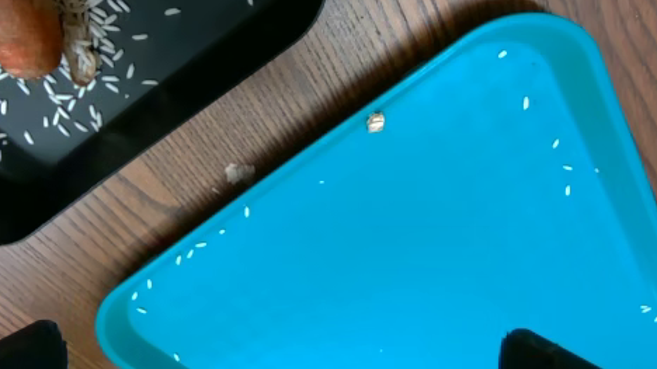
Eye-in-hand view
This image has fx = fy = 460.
Question: How much more remote from the camera is the spot at <609, 212> than the spot at <535, 355>?
Answer: 20.1cm

Question: Compute the depth of the spot at <261, 169> in camera coordinates.
Answer: 23.3cm

Question: Which one is farther, camera-wise: the spot at <3, 62> or the spot at <244, 327>?
Answer: the spot at <244, 327>

Question: If I'm looking through this camera, how far away is the spot at <257, 275>?
Answer: 26.1cm

